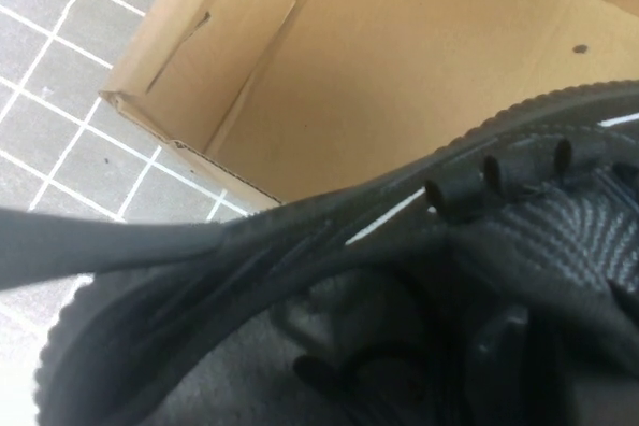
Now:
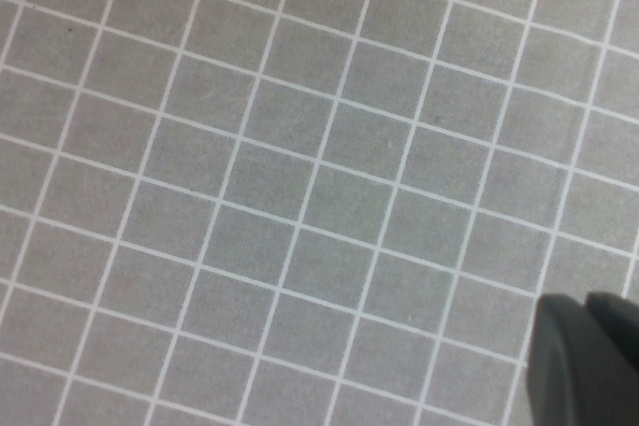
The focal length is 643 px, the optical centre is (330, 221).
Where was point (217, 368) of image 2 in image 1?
out of view
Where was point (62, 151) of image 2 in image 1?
out of view
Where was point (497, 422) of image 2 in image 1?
out of view
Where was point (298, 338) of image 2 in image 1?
out of view
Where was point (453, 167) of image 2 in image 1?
out of view
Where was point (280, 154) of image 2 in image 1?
out of view
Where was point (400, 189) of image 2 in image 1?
out of view
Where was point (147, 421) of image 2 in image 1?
out of view
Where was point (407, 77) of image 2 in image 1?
out of view
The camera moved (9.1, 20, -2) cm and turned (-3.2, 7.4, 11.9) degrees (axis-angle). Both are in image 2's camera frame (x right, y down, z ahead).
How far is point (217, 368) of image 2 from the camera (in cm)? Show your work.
In image 1: out of view, so can't triangulate
Depth by eye ≈ 36.7 cm
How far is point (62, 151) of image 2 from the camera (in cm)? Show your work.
In image 1: out of view, so can't triangulate
Depth by eye ≈ 37.7 cm
